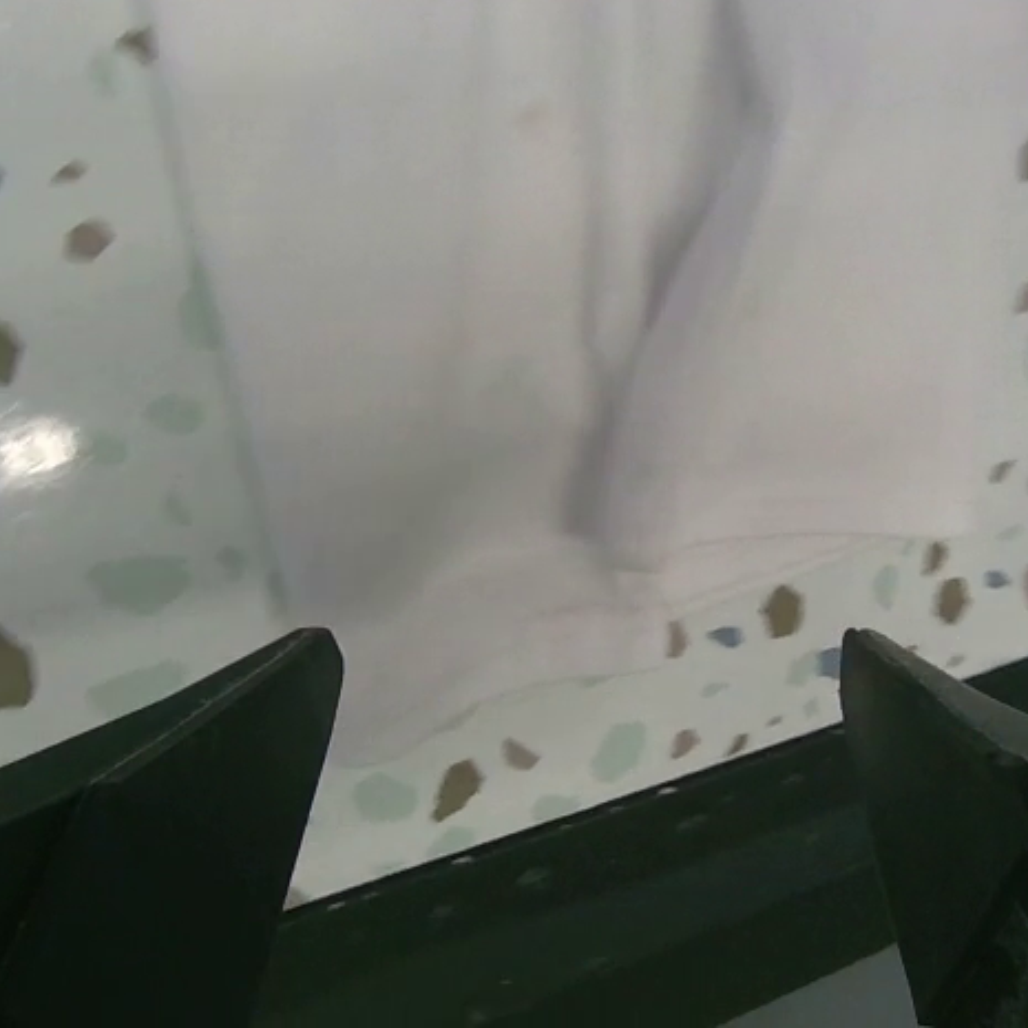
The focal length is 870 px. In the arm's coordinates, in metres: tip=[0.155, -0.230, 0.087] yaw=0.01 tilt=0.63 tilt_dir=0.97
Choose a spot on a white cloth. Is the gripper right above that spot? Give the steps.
White cloth: pixel (606, 264)
Going straight down, the gripper lands at: (476, 505)
Gap right in the picture ≈ 0.036 m
Gap up in the picture ≈ 0.058 m
Picture right, in the arm's axes = (cos(yaw), sin(yaw)) = (cos(0.01), sin(0.01)) = (1.000, 0.010)
Picture up, in the arm's axes = (-sin(yaw), cos(yaw)) = (-0.010, 1.000)
Move = gap right × picture right + gap up × picture up = 0.036 × (1.000, 0.010) + 0.058 × (-0.010, 1.000) = (0.035, 0.058) m
New position = tip + move = (0.155, -0.230) + (0.035, 0.058) = (0.190, -0.172) m
Length of the move = √(0.035² + 0.058²) = 0.068 m
Lined up (within 0.02 m)? 0.068 ≥ 0.02, so no
